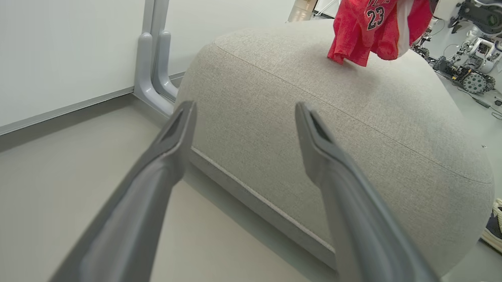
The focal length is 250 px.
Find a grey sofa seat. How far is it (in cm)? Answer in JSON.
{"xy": [344, 124], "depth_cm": 37.2}
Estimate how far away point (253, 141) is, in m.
0.437
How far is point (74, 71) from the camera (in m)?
0.549
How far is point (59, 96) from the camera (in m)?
0.551
